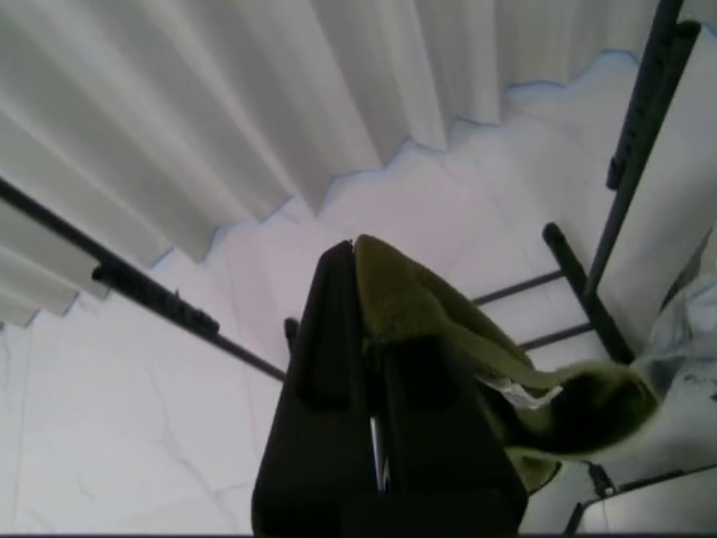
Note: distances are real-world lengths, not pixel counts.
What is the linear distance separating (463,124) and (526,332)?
26.12 inches

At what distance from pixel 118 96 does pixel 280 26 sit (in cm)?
40.8

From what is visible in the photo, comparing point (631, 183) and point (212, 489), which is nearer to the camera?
point (631, 183)

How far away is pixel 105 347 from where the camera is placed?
150.0cm

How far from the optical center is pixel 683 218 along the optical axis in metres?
1.20

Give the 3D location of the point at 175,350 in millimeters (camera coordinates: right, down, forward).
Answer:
(-557, 249, 1423)

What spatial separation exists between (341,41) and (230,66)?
0.26 m

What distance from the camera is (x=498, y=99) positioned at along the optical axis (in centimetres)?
131.9

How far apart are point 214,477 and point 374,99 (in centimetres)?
107.8

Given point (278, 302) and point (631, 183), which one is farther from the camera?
point (278, 302)

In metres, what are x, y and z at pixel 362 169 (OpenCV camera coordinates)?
(0.009, -0.306, 1.493)

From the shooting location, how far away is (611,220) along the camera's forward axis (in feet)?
2.79

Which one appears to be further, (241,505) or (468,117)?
(468,117)

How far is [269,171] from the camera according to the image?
4.651ft

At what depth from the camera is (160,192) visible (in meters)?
1.33

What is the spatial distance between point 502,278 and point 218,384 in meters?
0.82

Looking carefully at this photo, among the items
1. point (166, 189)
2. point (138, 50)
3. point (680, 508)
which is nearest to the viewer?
point (680, 508)

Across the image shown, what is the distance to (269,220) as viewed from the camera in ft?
5.04

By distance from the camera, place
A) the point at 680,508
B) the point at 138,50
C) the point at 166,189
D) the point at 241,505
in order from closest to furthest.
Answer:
the point at 680,508, the point at 138,50, the point at 241,505, the point at 166,189

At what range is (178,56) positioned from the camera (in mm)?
1034

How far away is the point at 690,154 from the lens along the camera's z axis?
1.27m

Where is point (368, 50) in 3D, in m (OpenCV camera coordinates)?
(0.022, -0.524, 1.158)

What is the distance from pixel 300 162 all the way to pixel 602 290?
835 mm
